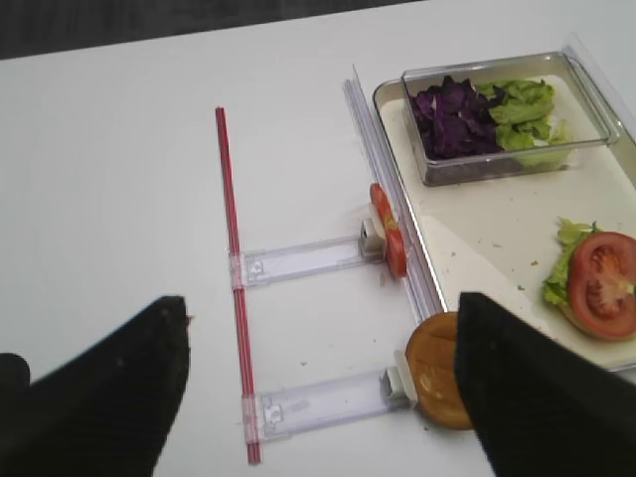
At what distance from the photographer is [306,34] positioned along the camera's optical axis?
0.673 metres

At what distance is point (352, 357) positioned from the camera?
1.434ft

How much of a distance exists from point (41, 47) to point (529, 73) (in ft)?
5.175

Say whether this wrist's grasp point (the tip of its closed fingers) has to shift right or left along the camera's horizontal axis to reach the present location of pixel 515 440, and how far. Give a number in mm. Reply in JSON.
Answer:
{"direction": "right", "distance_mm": 35}

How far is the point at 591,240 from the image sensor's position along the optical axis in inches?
17.49

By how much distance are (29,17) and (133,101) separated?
142.7 centimetres

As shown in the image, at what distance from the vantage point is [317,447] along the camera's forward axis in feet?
1.312

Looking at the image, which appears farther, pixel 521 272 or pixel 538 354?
pixel 521 272

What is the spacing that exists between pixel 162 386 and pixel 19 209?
527 mm

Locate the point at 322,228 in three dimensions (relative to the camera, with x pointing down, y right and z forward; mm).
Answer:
(14, 3, 509)

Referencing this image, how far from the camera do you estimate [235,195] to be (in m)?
0.535

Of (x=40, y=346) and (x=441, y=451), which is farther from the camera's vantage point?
(x=40, y=346)

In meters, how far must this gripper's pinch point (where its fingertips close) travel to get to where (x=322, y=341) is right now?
0.337

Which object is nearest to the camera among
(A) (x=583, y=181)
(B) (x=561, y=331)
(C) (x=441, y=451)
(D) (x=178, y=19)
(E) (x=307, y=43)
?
(C) (x=441, y=451)

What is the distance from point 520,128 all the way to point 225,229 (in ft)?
1.138

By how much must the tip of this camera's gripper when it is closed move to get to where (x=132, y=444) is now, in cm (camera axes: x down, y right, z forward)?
(1.4, -3.5, -3.2)

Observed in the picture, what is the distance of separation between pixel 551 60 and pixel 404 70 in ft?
0.569

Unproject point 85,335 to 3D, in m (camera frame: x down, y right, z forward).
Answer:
(0.113, -0.218, 0.459)

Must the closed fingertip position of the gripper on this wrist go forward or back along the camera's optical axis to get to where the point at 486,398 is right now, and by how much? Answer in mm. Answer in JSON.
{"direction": "back", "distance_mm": 19}

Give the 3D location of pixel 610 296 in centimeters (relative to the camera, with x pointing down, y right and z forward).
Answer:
(7.1, 25.2, 42.5)

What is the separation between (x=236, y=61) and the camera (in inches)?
25.58

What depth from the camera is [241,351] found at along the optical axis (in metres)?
0.444

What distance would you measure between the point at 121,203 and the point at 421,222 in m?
0.325

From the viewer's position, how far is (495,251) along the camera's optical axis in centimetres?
48.4

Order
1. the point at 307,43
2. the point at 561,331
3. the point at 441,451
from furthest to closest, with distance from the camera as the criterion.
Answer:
the point at 307,43
the point at 561,331
the point at 441,451

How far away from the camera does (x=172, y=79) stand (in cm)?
63.7

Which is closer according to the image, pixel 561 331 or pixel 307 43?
pixel 561 331
